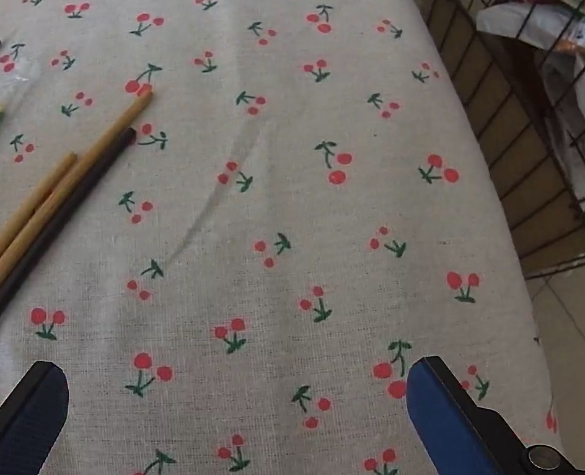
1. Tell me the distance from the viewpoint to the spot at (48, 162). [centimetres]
about 16.7 centimetres
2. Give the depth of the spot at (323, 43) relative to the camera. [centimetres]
about 19.4 centimetres
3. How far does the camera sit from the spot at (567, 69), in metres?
about 0.280 metres
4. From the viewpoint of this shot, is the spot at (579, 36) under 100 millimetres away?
no
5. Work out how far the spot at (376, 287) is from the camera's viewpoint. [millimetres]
about 158 millimetres
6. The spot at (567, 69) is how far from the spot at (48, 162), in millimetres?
about 339 millimetres
